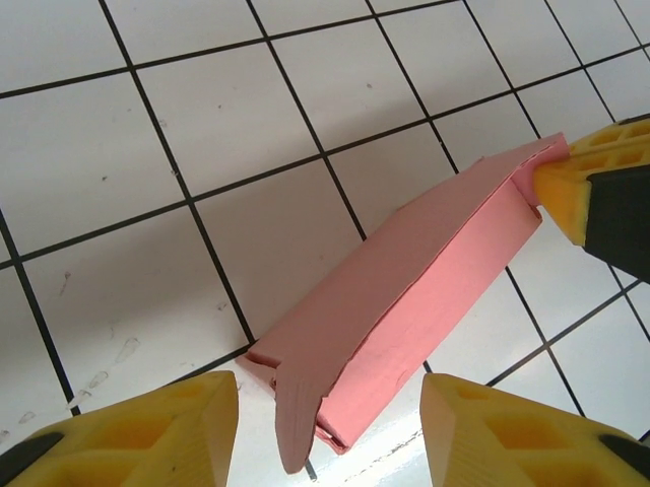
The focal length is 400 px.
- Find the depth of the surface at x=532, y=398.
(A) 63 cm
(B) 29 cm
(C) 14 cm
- B
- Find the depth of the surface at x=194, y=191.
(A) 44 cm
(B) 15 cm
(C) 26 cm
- C
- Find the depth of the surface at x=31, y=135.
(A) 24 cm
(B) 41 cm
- A
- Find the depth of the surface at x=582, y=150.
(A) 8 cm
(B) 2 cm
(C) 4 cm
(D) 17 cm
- D
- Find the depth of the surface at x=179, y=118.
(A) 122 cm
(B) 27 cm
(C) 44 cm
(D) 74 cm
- B
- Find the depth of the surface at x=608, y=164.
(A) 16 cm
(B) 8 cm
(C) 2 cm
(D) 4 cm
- A
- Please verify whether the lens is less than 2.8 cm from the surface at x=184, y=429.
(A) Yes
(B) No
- B
